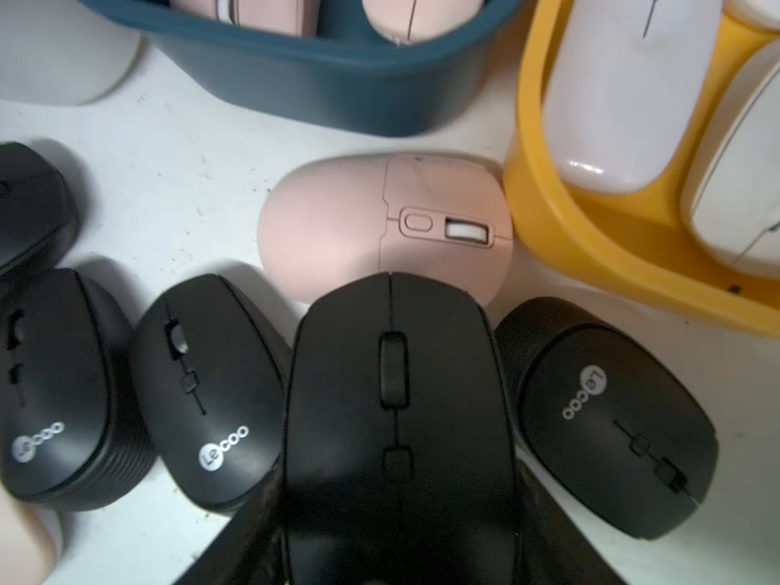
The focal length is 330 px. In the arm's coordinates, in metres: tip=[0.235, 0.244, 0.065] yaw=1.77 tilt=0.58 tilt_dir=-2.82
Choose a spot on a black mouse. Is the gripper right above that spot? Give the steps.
Black mouse: pixel (397, 385)
Going straight down, the gripper lands at: (403, 475)
Offset right in the image ≈ 0.000 m
Offset up in the image ≈ 0.027 m
Image right, in the arm's axes = (cos(yaw), sin(yaw)) = (cos(1.77), sin(1.77)) = (-0.198, 0.980)
Image up, in the arm's axes = (-sin(yaw), cos(yaw)) = (-0.980, -0.198)
Move = offset right * image right + offset up * image up = 0.000 * (-0.198, 0.980) + 0.027 * (-0.980, -0.198) = (-0.026, -0.005) m
New position = tip + move = (0.235, 0.244) + (-0.026, -0.005) = (0.209, 0.239) m
Distance to move = sqrt((-0.026)^2 + (-0.005)^2) = 0.026 m
Lined up (within 0.02 m)? 0.026 >= 0.02, so no
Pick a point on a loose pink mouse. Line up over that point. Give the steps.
Loose pink mouse: pixel (381, 228)
Going straight down, the gripper lands at: (403, 475)
Offset right in the image ≈ -0.009 m
Offset up in the image ≈ 0.073 m
Image right, in the arm's axes = (cos(yaw), sin(yaw)) = (cos(1.77), sin(1.77)) = (-0.198, 0.980)
Image up, in the arm's axes = (-sin(yaw), cos(yaw)) = (-0.980, -0.198)
Move = offset right * image right + offset up * image up = -0.009 * (-0.198, 0.980) + 0.073 * (-0.980, -0.198) = (-0.070, -0.023) m
New position = tip + move = (0.235, 0.244) + (-0.070, -0.023) = (0.165, 0.221) m
Distance to move = sqrt((-0.070)^2 + (-0.023)^2) = 0.074 m
Lined up to begin with (within 0.02 m)? 0.074 >= 0.02, so no
